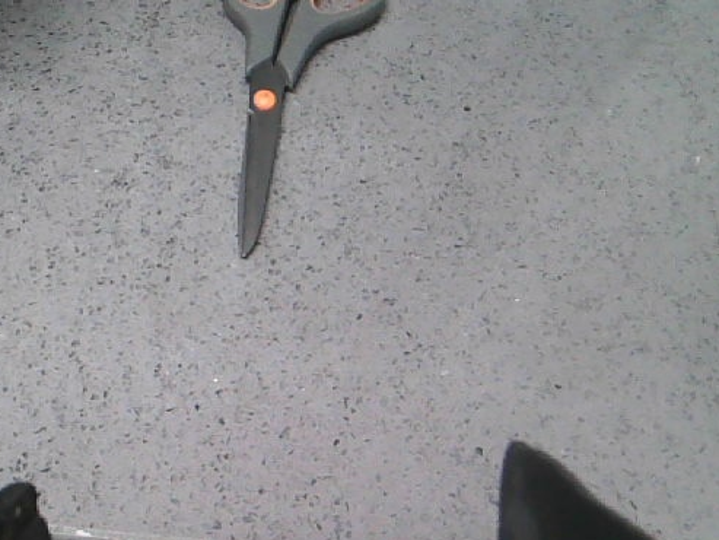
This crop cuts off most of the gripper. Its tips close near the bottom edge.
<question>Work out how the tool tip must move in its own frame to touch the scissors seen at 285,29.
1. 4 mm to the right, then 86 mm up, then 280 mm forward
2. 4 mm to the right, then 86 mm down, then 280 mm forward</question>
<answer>1</answer>
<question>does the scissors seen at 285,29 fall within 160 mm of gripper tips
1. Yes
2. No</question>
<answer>2</answer>
